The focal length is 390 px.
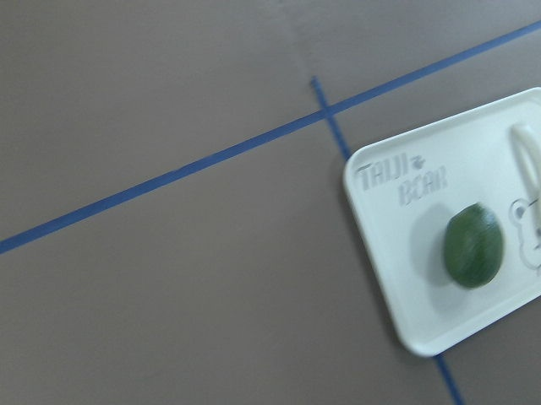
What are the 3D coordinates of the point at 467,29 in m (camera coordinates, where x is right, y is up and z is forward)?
(0.240, 0.215, 0.478)

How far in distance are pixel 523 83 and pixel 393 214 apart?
0.837ft

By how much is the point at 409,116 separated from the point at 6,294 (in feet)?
1.40

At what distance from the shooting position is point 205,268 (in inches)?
14.35

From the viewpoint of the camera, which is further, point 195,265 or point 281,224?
point 281,224

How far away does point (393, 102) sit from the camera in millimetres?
438

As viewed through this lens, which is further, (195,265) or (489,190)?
(489,190)

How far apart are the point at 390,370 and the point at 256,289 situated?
0.16 metres

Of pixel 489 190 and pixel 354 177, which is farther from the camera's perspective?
pixel 489 190

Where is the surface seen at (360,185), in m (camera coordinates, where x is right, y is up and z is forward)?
(0.094, 0.021, 0.412)

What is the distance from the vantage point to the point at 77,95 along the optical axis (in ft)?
1.17

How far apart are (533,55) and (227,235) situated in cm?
45.3

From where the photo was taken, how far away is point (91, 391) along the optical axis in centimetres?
32.8

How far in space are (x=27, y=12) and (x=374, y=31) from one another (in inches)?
13.83

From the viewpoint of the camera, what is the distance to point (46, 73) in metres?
0.35

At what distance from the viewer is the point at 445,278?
42.1cm

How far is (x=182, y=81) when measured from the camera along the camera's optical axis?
38.3 cm

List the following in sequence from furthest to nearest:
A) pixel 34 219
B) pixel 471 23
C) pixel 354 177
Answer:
1. pixel 471 23
2. pixel 354 177
3. pixel 34 219

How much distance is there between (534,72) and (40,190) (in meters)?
0.57

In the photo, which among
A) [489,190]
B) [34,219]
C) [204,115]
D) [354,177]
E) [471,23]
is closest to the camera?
[34,219]

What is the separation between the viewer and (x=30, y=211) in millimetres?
336

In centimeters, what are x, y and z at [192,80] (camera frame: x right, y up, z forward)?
(-7.7, 12.2, 38.6)

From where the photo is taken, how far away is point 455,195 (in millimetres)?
438
